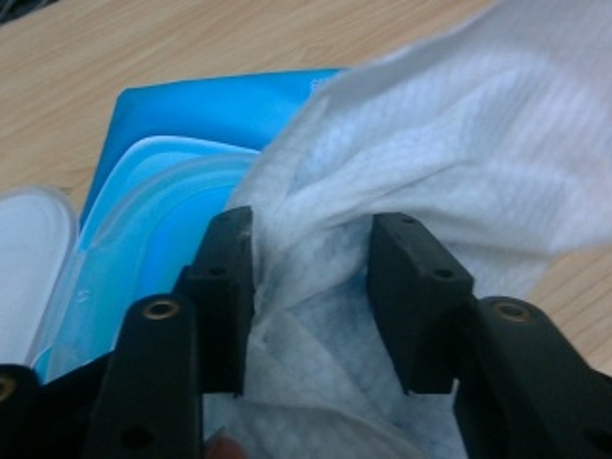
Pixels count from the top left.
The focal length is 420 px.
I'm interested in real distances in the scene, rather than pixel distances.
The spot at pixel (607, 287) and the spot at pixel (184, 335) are 16.9 centimeters apart.
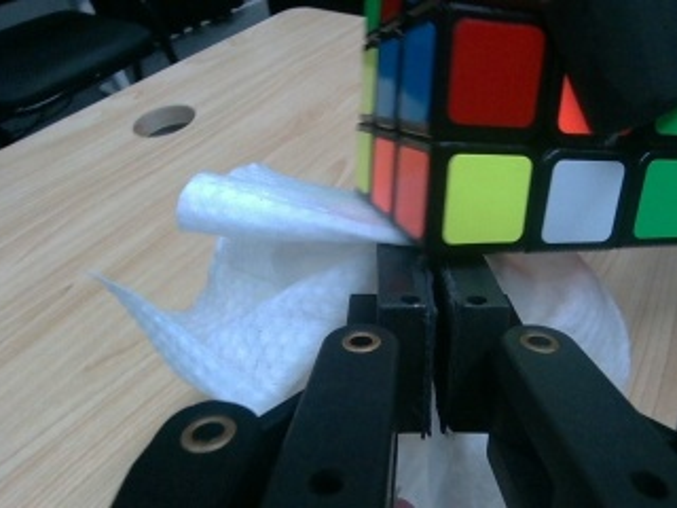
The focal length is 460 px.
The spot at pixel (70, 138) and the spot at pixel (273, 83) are 16.6 centimeters apart.
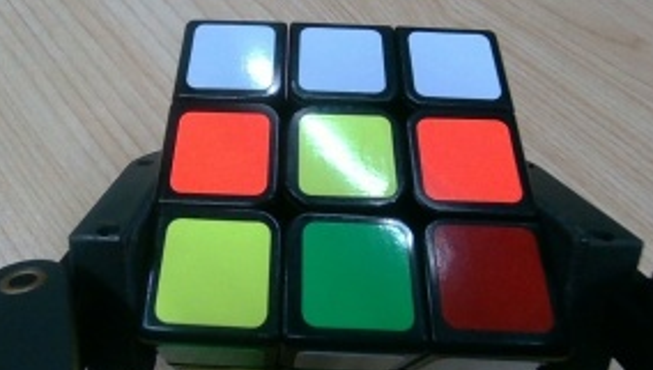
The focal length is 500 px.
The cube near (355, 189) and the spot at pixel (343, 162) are 0.4 centimeters apart.
